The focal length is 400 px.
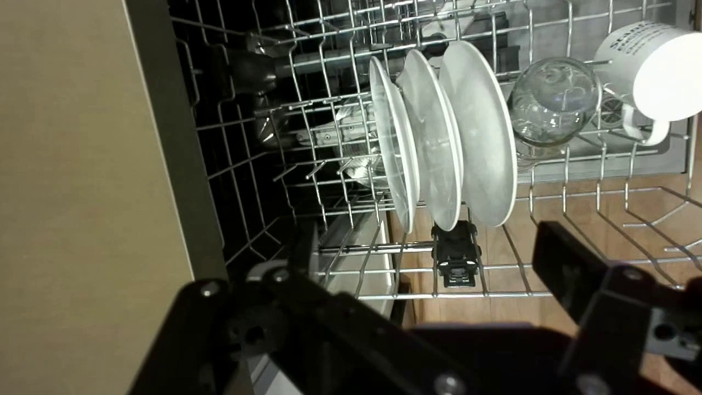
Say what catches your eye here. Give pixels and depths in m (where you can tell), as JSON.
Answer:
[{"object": "white mug", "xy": [653, 71], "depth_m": 0.373}, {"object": "clear glass", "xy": [557, 101]}]

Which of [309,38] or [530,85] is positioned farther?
[309,38]

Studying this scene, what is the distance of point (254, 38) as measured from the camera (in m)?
0.544

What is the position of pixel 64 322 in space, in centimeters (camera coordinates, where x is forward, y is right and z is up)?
(32.5, -23.3, -10.0)

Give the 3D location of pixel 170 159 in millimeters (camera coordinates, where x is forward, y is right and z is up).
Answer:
(271, -123, 26)

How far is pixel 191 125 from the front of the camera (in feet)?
0.957

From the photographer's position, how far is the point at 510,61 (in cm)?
48.5

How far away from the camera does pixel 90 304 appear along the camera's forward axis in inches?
12.34

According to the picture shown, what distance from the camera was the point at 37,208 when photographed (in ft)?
0.992

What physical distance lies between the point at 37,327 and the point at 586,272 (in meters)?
0.405

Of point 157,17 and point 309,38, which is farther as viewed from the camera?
point 309,38

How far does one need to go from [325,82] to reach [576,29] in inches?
11.91

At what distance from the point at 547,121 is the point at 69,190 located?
0.397 m

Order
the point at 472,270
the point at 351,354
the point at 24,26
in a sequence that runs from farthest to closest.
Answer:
1. the point at 472,270
2. the point at 24,26
3. the point at 351,354

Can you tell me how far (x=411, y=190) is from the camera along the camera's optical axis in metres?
0.378

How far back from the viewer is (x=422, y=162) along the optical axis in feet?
1.411

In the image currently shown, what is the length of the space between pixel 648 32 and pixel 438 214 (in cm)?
27.1

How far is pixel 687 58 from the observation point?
36.6cm
